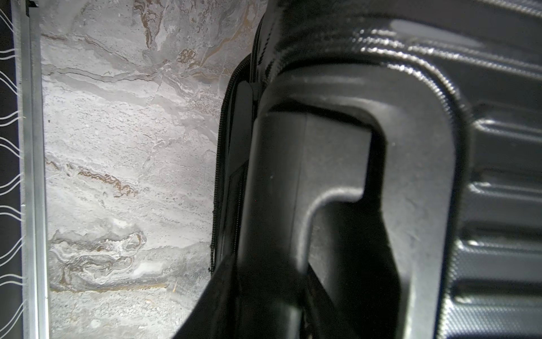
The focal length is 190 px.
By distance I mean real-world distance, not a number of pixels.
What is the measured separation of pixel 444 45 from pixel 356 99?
0.032 m

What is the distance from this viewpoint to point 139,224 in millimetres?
240

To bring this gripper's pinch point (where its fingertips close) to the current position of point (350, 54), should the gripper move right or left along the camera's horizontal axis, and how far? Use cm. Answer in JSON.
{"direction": "right", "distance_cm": 2.7}

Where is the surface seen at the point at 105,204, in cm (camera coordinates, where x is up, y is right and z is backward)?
(-4.8, -20.1, -23.5)

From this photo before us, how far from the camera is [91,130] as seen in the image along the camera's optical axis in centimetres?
23.3

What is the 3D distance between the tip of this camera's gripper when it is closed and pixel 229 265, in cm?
2.6

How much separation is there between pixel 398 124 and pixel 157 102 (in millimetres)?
265

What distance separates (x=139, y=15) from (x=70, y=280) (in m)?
0.318

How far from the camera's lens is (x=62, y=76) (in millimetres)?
228

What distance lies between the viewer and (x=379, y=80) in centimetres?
6.4

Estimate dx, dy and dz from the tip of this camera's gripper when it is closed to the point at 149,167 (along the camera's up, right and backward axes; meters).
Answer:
(0.044, -0.151, -0.147)

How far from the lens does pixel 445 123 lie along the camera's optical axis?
0.219ft

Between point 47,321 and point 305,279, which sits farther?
point 47,321

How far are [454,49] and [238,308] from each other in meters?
0.112

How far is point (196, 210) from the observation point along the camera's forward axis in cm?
25.0

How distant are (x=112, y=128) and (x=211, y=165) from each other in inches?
4.98

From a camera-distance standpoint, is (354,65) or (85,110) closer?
(354,65)

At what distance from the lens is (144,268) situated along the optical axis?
240 mm

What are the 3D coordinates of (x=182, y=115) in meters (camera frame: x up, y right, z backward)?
(0.058, -0.112, -0.248)

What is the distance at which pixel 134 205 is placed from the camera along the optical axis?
239 millimetres

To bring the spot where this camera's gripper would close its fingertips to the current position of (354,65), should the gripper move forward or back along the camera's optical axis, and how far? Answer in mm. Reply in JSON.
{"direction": "back", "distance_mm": 31}

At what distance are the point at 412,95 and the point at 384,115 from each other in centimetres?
1.1

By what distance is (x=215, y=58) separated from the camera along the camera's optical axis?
254 mm

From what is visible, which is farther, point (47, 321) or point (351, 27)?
point (47, 321)

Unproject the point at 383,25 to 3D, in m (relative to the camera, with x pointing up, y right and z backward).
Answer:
(0.041, 0.037, -0.060)
